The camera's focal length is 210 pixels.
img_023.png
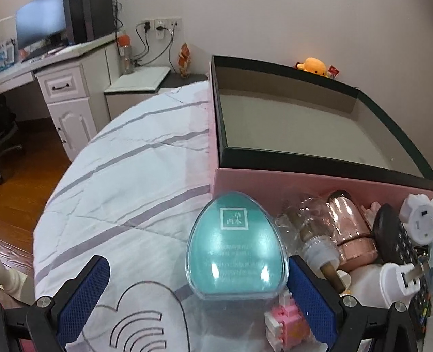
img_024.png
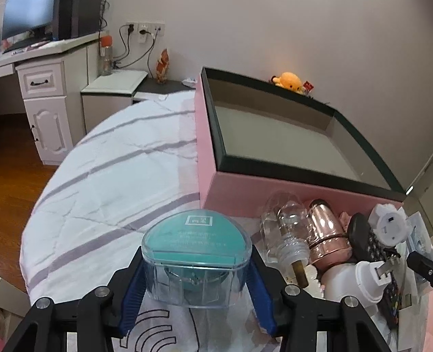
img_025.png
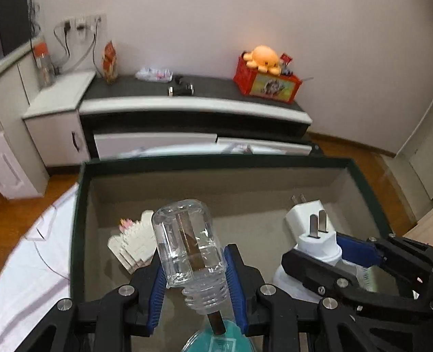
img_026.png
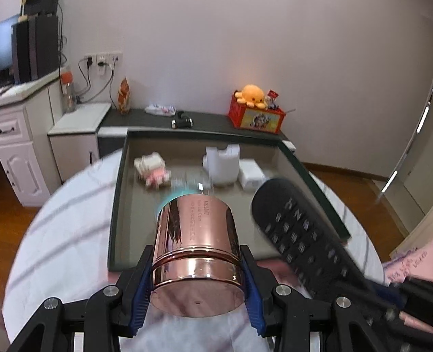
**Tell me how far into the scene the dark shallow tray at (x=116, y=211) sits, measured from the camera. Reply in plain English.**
Approximately 0.197 m.

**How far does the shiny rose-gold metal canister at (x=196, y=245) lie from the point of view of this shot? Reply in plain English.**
Approximately 0.085 m.

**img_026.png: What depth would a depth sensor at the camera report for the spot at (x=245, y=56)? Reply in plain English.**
I'd say 1.218 m.

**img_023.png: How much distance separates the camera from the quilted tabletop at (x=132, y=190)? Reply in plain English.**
Looks like 0.156 m.

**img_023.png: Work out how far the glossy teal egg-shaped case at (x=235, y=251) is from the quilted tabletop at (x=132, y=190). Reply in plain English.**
roughly 0.099 m

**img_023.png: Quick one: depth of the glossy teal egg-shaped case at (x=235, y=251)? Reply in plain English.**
0.099 m from the camera.

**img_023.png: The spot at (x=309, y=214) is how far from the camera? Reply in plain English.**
0.117 m, roughly.

